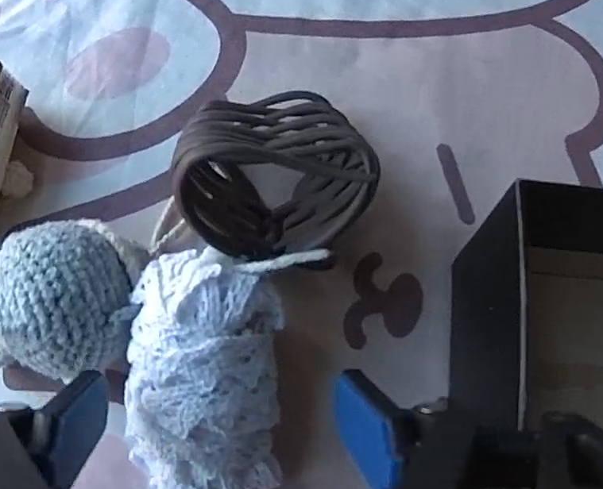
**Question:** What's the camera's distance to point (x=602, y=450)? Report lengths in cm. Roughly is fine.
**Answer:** About 8 centimetres

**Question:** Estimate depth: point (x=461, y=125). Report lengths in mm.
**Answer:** About 248 millimetres

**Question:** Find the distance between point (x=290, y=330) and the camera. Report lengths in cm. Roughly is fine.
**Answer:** About 21 centimetres

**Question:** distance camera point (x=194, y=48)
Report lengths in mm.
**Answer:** About 259 millimetres

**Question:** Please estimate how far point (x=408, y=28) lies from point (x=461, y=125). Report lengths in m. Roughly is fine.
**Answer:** About 0.06 metres

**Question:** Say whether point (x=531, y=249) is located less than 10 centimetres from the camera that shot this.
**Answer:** No

